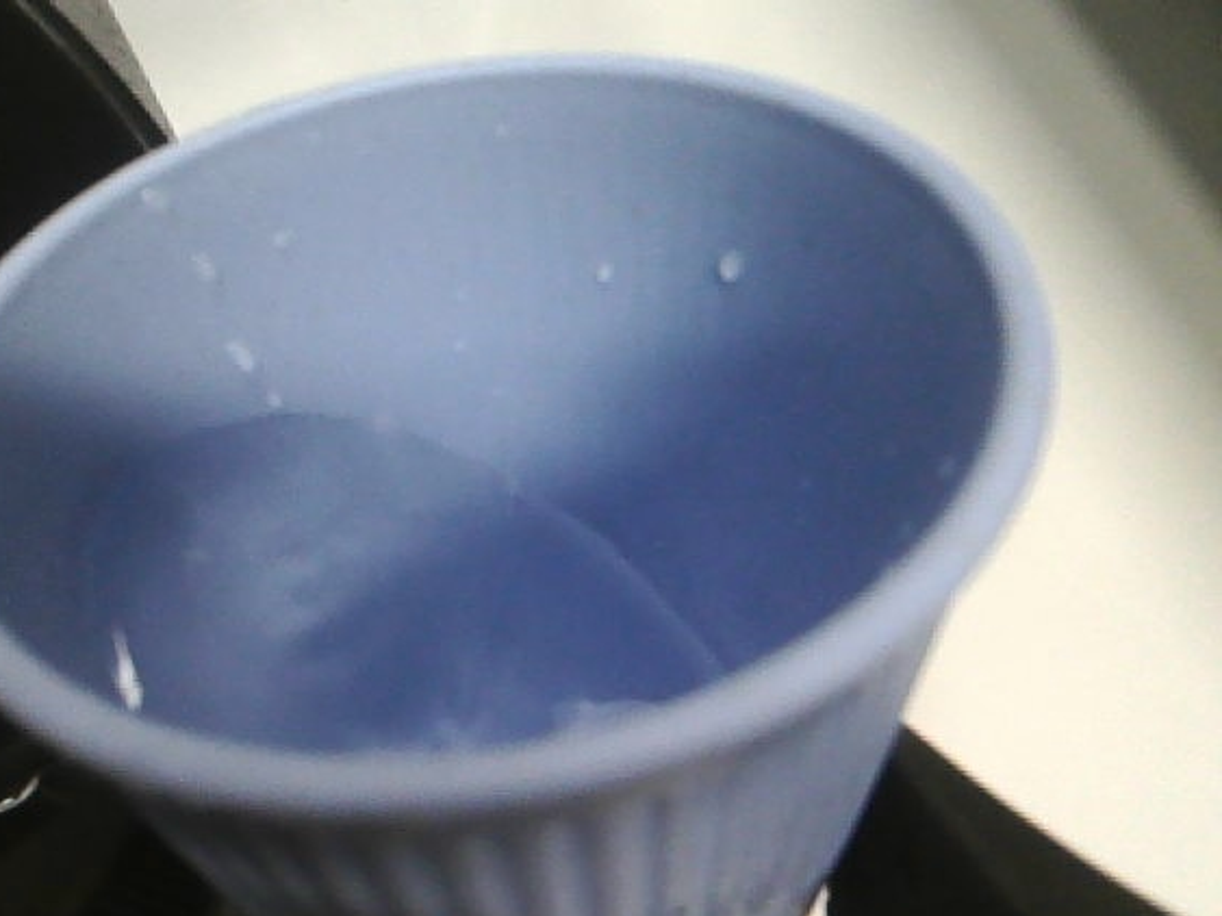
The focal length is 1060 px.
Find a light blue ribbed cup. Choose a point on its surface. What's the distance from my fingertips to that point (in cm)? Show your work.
Where the fingertips would meet: pixel (541, 787), depth ≈ 11.7 cm
Light blue ribbed cup: pixel (550, 891), depth ≈ 6.3 cm
Forward = object depth − fingertip depth = 6.3 − 11.7 = -5.4 cm
Right of the fingertips ≈ 0.0 cm
Down from the fingertips ≈ -0.9 cm
Straight-line distance = √(forward² + right² + down²) = √((-5.4)² + 0.0² + (-0.9)²) = 5.5 cm
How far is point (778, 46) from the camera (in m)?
0.356
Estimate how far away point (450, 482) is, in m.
0.126
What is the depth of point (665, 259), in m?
0.102
